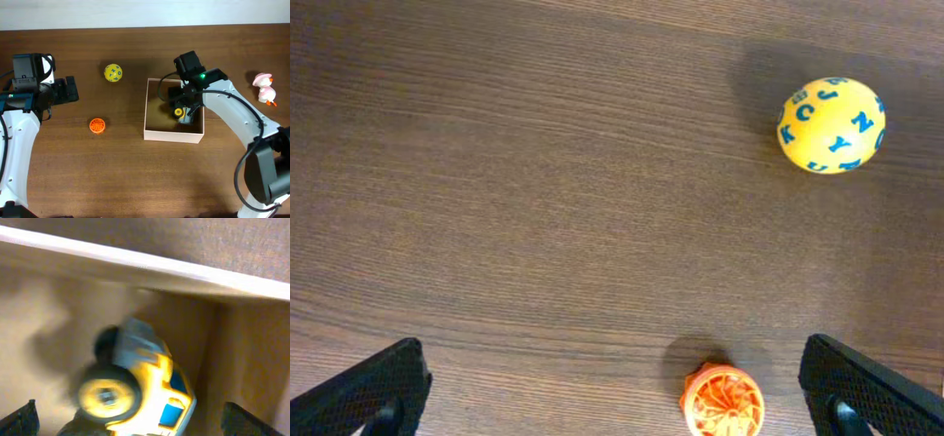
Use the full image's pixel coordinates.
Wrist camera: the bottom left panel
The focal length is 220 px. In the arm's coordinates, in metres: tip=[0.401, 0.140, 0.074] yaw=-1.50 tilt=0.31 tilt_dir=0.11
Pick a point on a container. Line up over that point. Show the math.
Container: at (112, 258)
Going straight down, the gripper lands at: (124, 403)
Error right in the image ~ -0.004 m
Error up in the image ~ 0.062 m
Image right, in the arm's axes = (cos(yaw), sin(yaw)) = (cos(-1.50), sin(-1.50)) = (0.071, -0.997)
Image up, in the arm's axes = (-sin(yaw), cos(yaw)) = (0.997, 0.071)
Move = error right * image right + error up * image up = -0.004 * (0.071, -0.997) + 0.062 * (0.997, 0.071) = (0.062, 0.008) m
New position = tip + move = (0.401, 0.140) + (0.062, 0.008) = (0.463, 0.148) m
Distance to move = sqrt(0.062**2 + 0.008**2) = 0.063 m
Lined up to begin with (within 0.02 m)? 0.063 >= 0.02, so no
